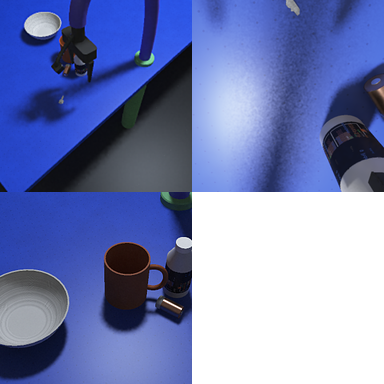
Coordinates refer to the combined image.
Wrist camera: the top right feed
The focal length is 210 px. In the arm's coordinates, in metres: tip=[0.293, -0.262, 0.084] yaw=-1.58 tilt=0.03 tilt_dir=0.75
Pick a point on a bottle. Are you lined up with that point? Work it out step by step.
Bottle: pixel (357, 163)
Going straight down, the gripper lands at: (268, 90)
Gap right in the picture ≈ 0.073 m
Gap up in the picture ≈ -0.035 m
Picture right, in the arm's axes = (cos(yaw), sin(yaw)) = (cos(-1.58), sin(-1.58)) = (-0.009, -1.000)
Picture up, in the arm's axes = (-sin(yaw), cos(yaw)) = (1.000, -0.009)
Move = gap right × picture right + gap up × picture up = 0.073 × (-0.009, -1.000) + (-0.035) × (1.000, -0.009) = (-0.036, -0.073) m
Goal = tip + move = (0.293, -0.262) + (-0.036, -0.073) = (0.257, -0.335) m
Distance to move = √((-0.036)² + (-0.073)²) = 0.081 m
Lined up (within 0.02 m)? 0.081 ≥ 0.02, so no
